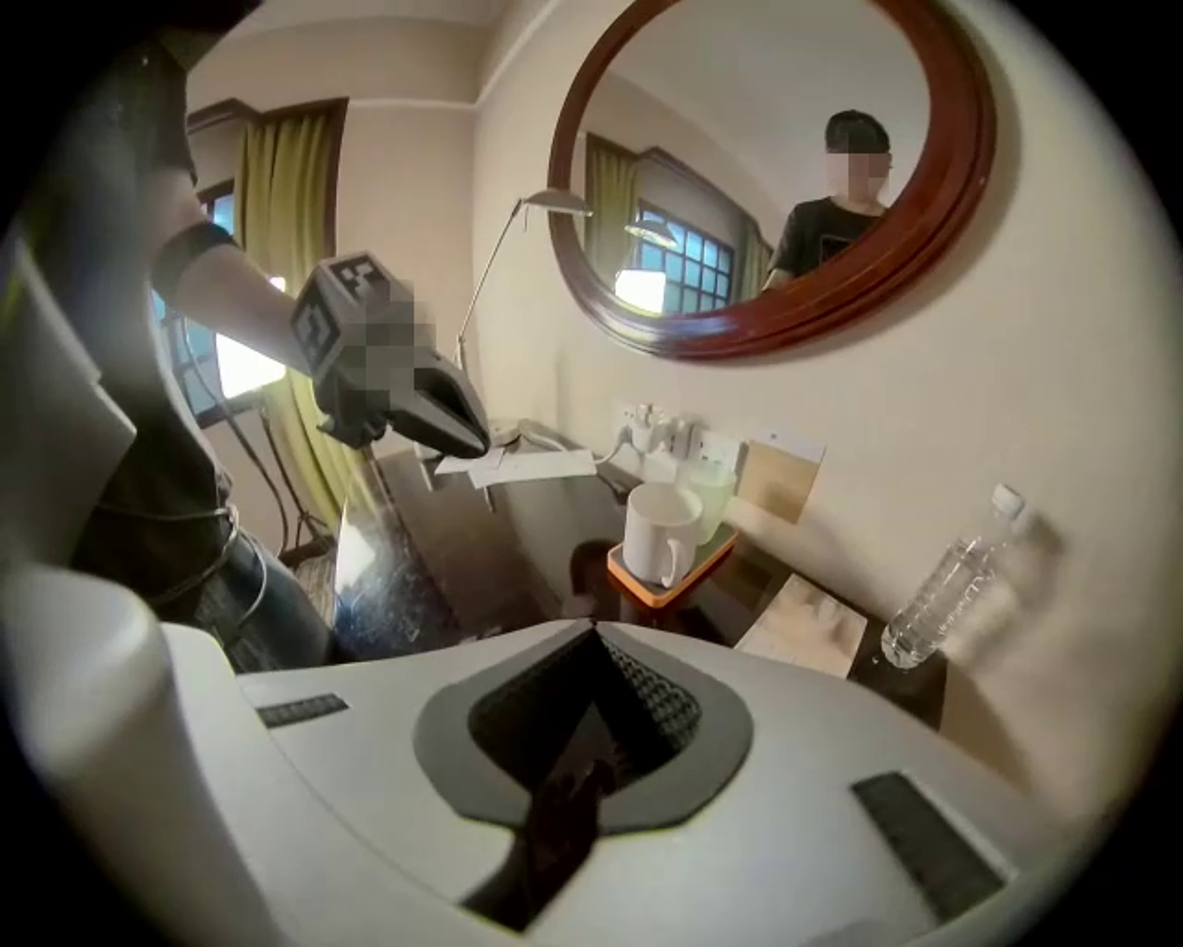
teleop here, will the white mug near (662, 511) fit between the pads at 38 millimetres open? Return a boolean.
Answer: False
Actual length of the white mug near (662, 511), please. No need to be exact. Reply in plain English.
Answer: The maximum extent of the white mug near (662, 511) is roughly 118 millimetres.
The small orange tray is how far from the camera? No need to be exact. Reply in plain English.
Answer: From the lens, the small orange tray is about 304 millimetres away.
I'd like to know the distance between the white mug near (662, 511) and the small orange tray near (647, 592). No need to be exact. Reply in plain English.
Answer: The actual distance between the white mug near (662, 511) and the small orange tray near (647, 592) is close to 99 millimetres.
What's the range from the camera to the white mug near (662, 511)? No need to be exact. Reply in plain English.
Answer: The depth of the white mug near (662, 511) is 337 millimetres.
